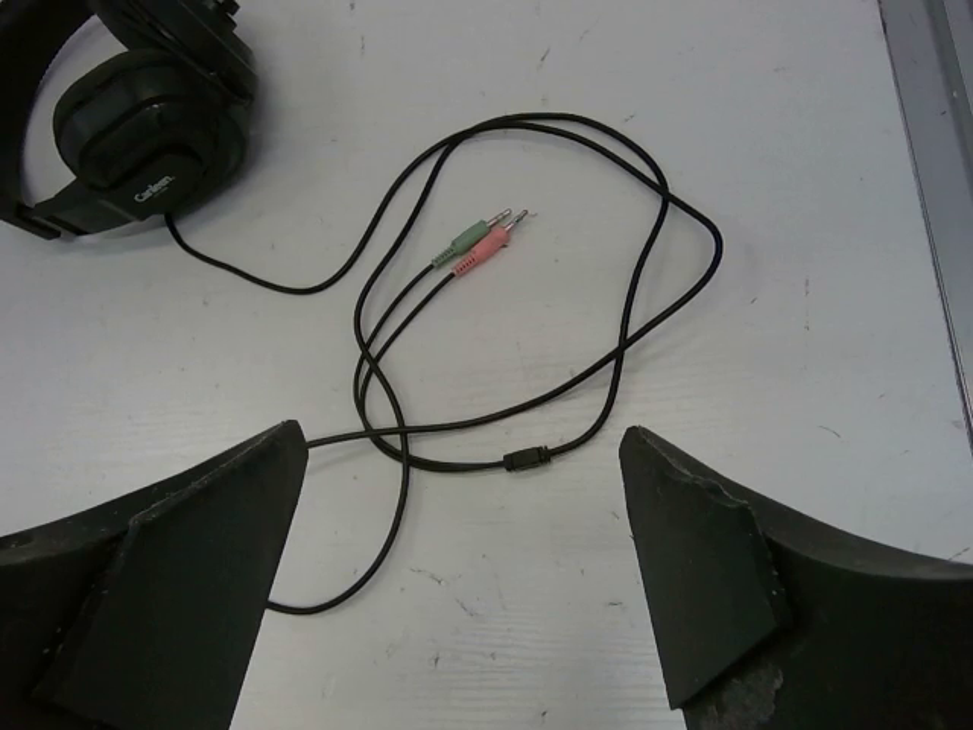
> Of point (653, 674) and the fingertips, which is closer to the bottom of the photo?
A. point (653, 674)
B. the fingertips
A
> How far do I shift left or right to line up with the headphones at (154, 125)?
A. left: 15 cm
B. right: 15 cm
A
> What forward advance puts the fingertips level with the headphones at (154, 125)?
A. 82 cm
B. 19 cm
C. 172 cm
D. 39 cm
B
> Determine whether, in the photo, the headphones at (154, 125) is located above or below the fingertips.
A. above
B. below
A
